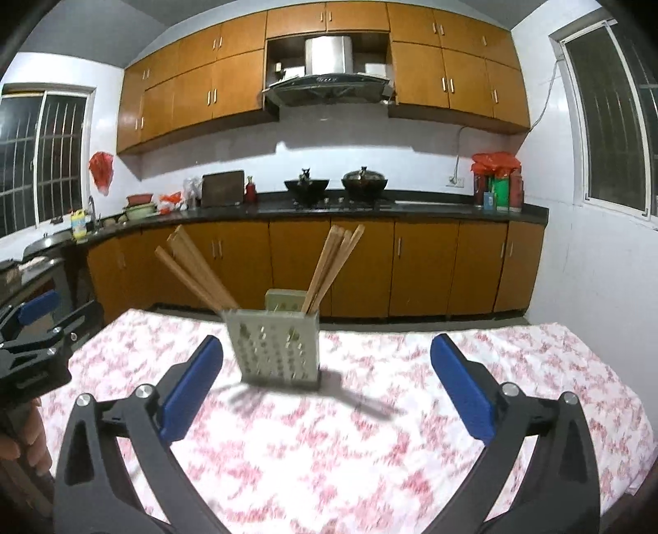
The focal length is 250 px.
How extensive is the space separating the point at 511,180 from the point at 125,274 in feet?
9.93

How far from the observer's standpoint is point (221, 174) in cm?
193.3

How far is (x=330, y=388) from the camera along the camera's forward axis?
0.36 meters

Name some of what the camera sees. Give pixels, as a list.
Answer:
- table [534, 369]

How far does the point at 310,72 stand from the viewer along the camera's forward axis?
54.44 inches

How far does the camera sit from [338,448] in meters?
0.26

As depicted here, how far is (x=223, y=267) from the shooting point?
1622 mm

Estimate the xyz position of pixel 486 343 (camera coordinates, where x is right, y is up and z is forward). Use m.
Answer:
(0.336, -0.159, 0.441)

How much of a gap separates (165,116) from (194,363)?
2.28 m

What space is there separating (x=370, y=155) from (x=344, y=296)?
1.10m

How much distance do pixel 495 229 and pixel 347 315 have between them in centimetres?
114.0

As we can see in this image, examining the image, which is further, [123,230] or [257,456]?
[123,230]

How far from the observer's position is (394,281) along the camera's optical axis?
1544 mm

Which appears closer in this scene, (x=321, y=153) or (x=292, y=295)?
(x=292, y=295)

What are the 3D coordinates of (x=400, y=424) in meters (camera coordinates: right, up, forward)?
(0.099, -0.214, 0.286)

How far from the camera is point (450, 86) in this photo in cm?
125.2

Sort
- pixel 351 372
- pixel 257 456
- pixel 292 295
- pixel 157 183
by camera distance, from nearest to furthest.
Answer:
pixel 257 456
pixel 292 295
pixel 351 372
pixel 157 183

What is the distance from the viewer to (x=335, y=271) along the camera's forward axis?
0.870 ft
